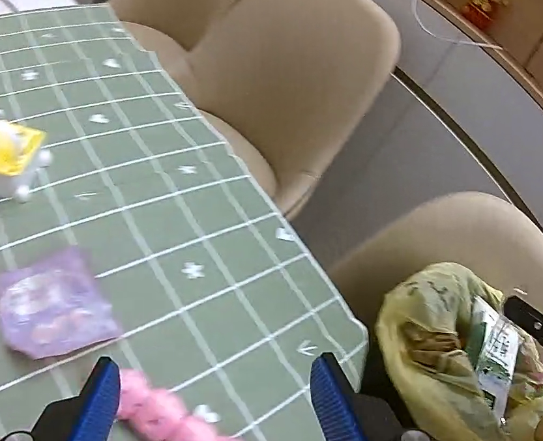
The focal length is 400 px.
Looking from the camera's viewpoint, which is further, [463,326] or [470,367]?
[463,326]

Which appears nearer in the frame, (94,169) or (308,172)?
(94,169)

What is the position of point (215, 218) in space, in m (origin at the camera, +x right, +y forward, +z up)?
(-0.048, 0.345, 0.002)

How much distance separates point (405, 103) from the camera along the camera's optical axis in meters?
0.900

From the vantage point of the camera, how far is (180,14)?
1.131m

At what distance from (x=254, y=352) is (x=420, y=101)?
0.791 meters

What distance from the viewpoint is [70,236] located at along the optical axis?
0.271 metres

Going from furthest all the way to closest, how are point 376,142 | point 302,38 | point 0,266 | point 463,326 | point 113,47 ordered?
point 376,142 > point 302,38 > point 113,47 > point 463,326 > point 0,266

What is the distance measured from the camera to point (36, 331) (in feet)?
0.693

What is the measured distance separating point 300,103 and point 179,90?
1.537ft

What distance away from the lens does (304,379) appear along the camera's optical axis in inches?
11.20

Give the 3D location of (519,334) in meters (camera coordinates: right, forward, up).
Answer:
(0.303, 0.399, -0.123)

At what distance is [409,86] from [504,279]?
0.610 meters

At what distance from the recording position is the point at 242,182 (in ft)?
1.269

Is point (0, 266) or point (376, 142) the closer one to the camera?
point (0, 266)

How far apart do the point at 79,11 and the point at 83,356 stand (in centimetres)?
50.5

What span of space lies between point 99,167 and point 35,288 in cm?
13.2

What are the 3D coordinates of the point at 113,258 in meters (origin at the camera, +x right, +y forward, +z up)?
(-0.116, 0.277, -0.027)

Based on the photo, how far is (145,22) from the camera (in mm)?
1168

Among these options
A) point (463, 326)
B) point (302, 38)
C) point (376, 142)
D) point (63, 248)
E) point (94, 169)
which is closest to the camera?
point (63, 248)

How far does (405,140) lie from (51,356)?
89.9 centimetres

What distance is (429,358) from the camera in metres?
0.291

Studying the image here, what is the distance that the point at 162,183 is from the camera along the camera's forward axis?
0.342m
